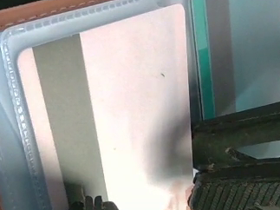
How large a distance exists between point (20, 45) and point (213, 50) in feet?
0.25

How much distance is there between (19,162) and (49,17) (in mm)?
35

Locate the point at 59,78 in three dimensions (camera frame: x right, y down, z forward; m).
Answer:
(-0.020, -0.007, 0.082)

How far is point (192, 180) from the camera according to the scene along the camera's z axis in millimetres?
132

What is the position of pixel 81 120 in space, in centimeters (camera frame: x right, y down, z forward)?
(-1.6, 0.4, 9.0)

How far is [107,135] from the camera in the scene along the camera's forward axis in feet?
0.32

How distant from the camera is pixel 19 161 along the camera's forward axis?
79 mm

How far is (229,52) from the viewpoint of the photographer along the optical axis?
0.13 m

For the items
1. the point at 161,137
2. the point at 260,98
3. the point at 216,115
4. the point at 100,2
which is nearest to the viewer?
the point at 100,2

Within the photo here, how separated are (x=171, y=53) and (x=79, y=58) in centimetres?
3.5

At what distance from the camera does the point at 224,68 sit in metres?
0.13

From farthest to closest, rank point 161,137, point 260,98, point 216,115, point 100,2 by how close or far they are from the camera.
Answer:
point 260,98 → point 216,115 → point 161,137 → point 100,2

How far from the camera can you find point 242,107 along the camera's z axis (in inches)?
5.81

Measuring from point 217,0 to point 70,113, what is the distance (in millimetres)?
70

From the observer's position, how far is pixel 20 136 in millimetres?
78

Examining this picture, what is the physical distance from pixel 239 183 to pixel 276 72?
7.6 centimetres

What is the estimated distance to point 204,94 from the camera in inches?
5.05

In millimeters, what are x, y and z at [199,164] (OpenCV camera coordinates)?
(21, 22, 131)

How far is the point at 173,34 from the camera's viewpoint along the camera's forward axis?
0.355ft

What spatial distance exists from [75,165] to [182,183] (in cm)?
5.1

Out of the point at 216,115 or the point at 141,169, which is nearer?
the point at 141,169

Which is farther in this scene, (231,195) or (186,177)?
(186,177)

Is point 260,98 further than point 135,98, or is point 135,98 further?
point 260,98
